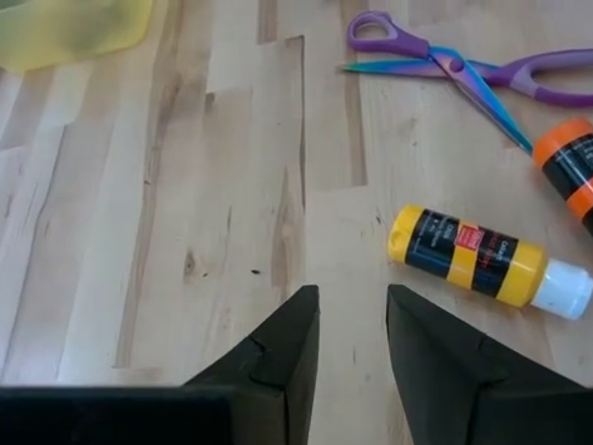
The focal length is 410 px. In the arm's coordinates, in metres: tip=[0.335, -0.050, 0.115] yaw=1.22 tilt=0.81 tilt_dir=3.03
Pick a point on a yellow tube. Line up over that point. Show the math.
Yellow tube: pixel (485, 256)
Spot straight below the gripper: (392, 358)
Offset right in the image ≈ 0.052 m
Offset up in the image ≈ 0.044 m
Image right, in the arm's axes = (cos(yaw), sin(yaw)) = (cos(1.22), sin(1.22)) = (0.344, 0.939)
Image up, in the arm's axes = (-sin(yaw), cos(yaw)) = (-0.939, 0.344)
Move = offset right × image right + offset up × image up = 0.052 × (0.344, 0.939) + 0.044 × (-0.939, 0.344) = (-0.023, 0.064) m
Target = tip + move = (0.335, -0.050) + (-0.023, 0.064) = (0.312, 0.014) m
Distance to move = √((-0.023)² + 0.064²) = 0.068 m
Lined up before the move (within 0.02 m)? 0.068 ≥ 0.02, so no
